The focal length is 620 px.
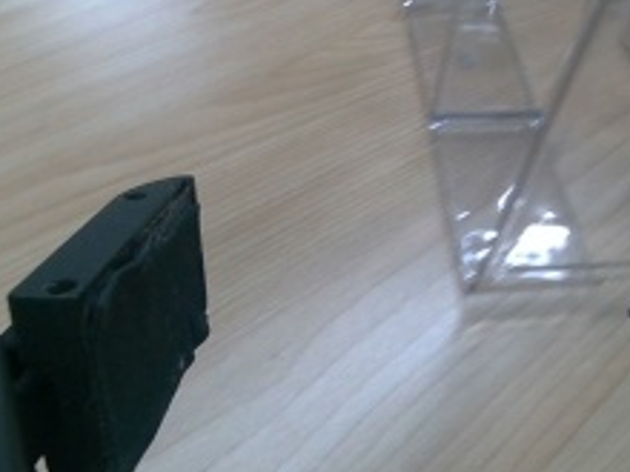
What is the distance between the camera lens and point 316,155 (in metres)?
0.241

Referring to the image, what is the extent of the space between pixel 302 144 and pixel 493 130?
0.078 metres

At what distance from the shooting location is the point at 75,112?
0.254m

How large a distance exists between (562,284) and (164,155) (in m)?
0.153

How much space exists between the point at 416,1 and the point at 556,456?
0.693ft

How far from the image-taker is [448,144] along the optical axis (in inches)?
9.55

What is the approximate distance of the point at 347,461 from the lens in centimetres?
18.0

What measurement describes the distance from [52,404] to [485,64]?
0.237m

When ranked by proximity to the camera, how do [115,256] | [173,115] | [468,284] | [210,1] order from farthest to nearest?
[210,1]
[173,115]
[468,284]
[115,256]

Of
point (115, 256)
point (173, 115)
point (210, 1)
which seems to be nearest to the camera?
point (115, 256)

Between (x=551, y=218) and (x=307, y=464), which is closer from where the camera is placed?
(x=307, y=464)

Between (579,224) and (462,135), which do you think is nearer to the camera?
(579,224)

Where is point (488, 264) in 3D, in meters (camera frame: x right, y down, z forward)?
(0.061, 0.010, 0.213)

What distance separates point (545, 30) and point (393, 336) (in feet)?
0.566

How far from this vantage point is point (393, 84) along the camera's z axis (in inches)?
10.27

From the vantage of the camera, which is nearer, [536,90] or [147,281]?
[147,281]

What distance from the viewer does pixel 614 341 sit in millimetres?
196

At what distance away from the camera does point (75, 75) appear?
0.870 feet

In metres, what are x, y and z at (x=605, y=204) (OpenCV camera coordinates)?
(0.111, -0.012, 0.225)

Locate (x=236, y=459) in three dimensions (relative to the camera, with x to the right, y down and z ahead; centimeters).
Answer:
(-2.2, 6.4, 18.1)

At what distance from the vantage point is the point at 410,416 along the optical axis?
186 millimetres

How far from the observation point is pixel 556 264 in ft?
0.696

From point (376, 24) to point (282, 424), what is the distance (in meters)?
0.184
